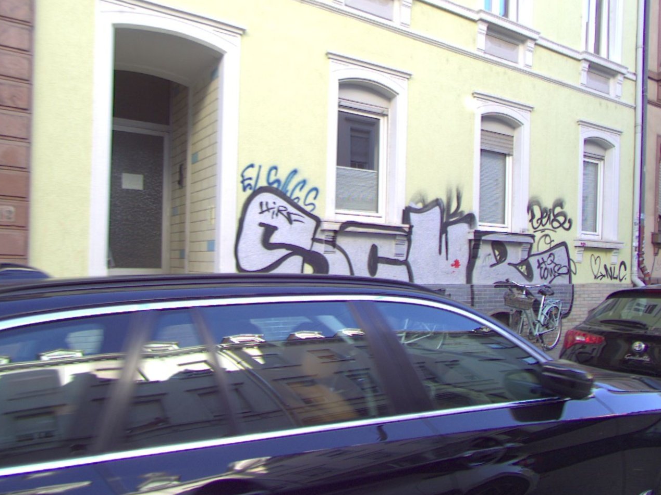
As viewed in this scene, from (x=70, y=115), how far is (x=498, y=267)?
655cm

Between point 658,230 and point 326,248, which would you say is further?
point 658,230

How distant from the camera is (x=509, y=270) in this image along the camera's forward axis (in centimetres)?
864

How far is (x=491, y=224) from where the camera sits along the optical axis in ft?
28.8

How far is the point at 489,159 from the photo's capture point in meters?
8.86

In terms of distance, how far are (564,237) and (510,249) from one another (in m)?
1.53

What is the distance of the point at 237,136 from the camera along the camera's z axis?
233 inches

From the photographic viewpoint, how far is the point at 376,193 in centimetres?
736

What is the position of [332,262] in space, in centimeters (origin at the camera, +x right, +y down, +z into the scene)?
(1, 19, 664)

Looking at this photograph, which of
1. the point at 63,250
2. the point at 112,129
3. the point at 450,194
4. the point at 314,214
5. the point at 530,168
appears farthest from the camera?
the point at 530,168

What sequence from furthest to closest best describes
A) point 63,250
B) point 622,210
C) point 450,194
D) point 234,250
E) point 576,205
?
point 622,210
point 576,205
point 450,194
point 234,250
point 63,250

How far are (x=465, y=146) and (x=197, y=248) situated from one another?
447 cm

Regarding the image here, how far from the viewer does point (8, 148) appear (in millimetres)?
4502

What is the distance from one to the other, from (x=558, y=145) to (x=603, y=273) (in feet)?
8.68

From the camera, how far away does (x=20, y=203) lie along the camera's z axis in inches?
182

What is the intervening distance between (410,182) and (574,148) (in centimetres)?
408

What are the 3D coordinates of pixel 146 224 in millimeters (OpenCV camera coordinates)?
(-2965, -353, 8049)

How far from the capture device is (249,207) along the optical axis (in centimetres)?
601

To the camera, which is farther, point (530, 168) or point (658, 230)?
point (658, 230)

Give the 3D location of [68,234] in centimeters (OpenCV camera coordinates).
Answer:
(-258, -13, 487)

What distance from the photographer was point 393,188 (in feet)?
23.8

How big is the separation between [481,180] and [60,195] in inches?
255

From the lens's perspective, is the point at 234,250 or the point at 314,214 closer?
the point at 234,250
